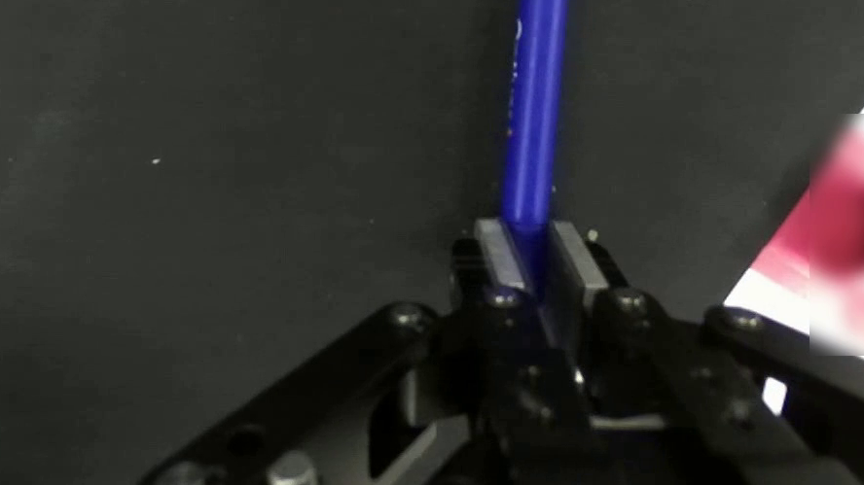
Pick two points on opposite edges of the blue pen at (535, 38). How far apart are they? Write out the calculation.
True size ~ 1.1 cm
Edges: (516, 37), (564, 41)
Size in the image = sqrt((564 - 516)**2 + (41 - 37)**2) = 48 px
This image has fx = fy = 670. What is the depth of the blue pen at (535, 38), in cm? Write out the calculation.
Distance from the camera = focal length * true size / size in the image = 670 * 1.1 / 48 = 15.4 cm
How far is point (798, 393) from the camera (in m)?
0.11
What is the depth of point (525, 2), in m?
0.15
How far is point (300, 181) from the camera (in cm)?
16.4
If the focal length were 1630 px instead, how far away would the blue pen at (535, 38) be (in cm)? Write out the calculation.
Distance from the camera = focal length * true size / size in the image = 1630 * 1.1 / 48 = 37.4 cm
